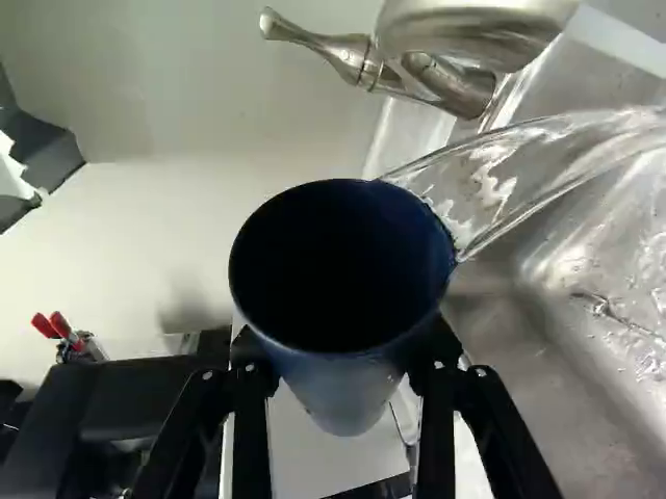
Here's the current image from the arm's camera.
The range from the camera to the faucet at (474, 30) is 10.6 centimeters.
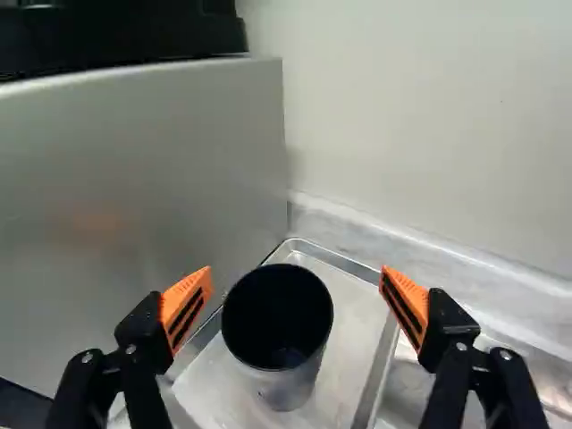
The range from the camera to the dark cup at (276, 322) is 24.1 centimeters.
